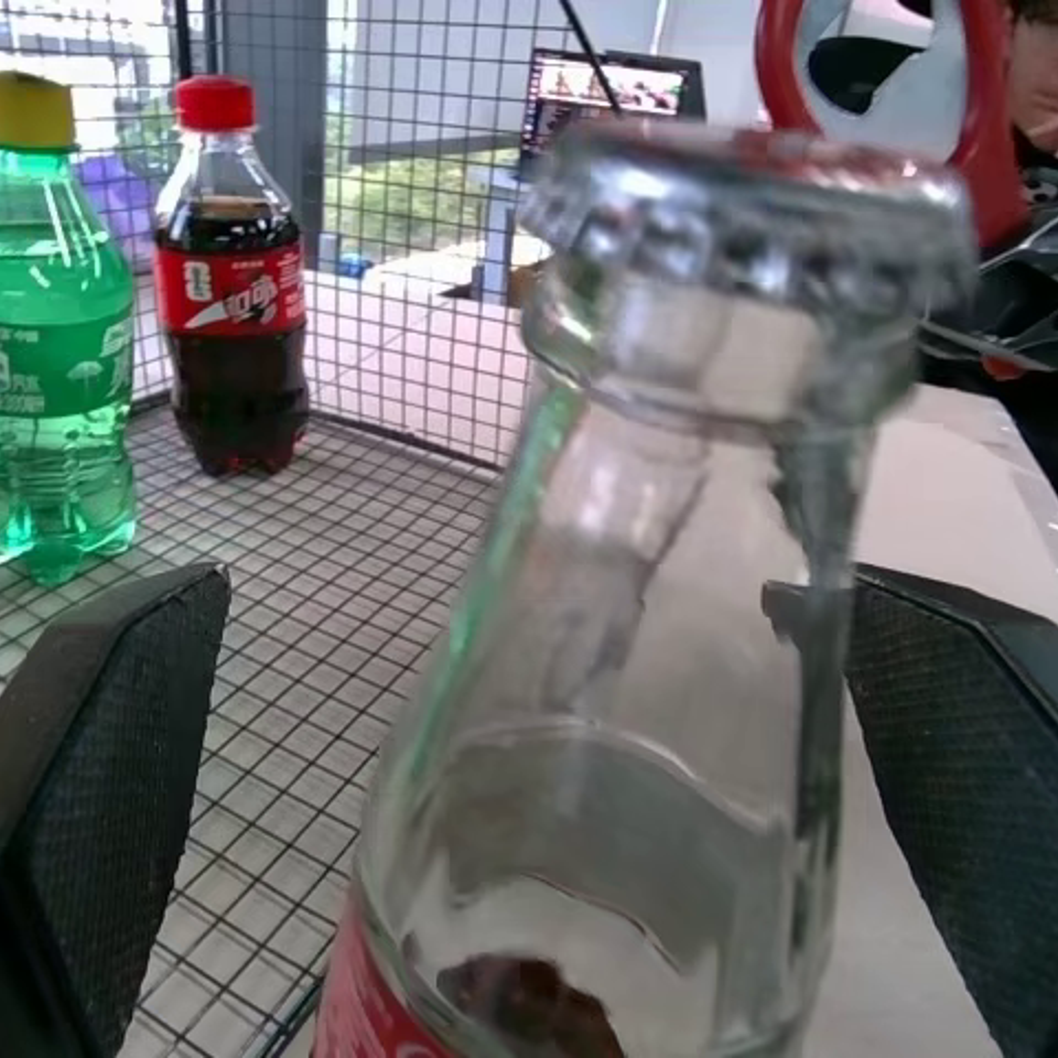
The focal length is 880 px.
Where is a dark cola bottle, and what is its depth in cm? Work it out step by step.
Pixel: (225, 230)
Endpoints: (219, 77), (239, 471)
Size in the image = sqrt((239 - 219)^2 + (471 - 77)^2) = 395 px
True size ≈ 15.6 cm
Distance = focal length * true size / size in the image = 880 * 15.6 / 395 = 34.8 cm
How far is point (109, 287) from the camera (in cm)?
26.7
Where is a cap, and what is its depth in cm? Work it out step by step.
Pixel: (20, 111)
Endpoints: (17, 71), (17, 148)
Size in the image = 148 - 71 = 77 px
True size ≈ 2.0 cm
Distance = focal length * true size / size in the image = 880 * 2.0 / 77 = 22.9 cm
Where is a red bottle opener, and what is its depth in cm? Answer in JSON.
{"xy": [986, 159], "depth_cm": 13.8}
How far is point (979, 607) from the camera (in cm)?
7.7
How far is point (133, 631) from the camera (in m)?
0.07
